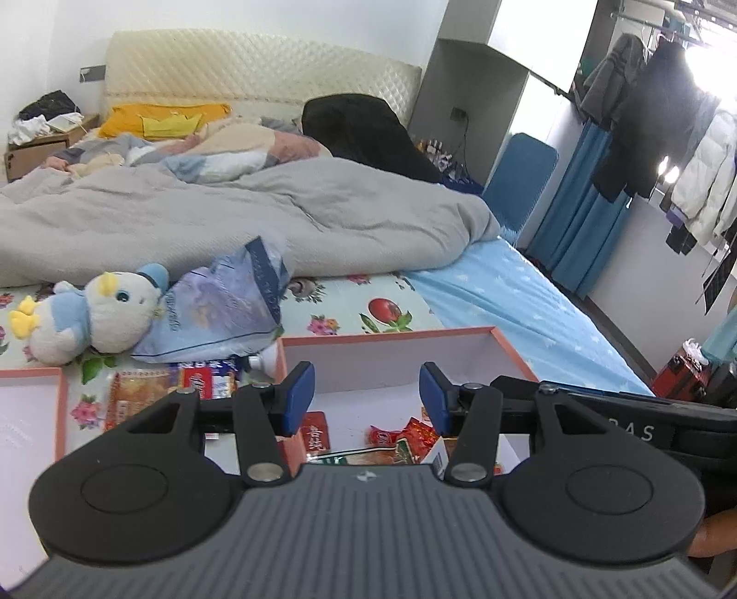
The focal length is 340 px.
(1) point (273, 450) further from lens than point (467, 268)
(yes/no)
Solution: No
(2) How far from the camera would you say point (400, 182) is? Reply in plain English.
Solution: From the lens, point (400, 182) is about 99.2 centimeters away.
(3) Estimate how far from the lens point (456, 174) is. Reply in plain English.
Solution: Point (456, 174) appears at a camera distance of 202.5 centimeters.
(4) depth of point (160, 157)
Reply in plain English.
Solution: Point (160, 157) sits 86.6 centimeters from the camera.
(5) What is the distance between the camera and point (630, 244)? Reply in plain English.
Solution: Point (630, 244) is at a depth of 183.3 centimeters.
(6) Can you tell if point (515, 153) is more than 300 centimeters away from the camera? (yes/no)
Solution: No
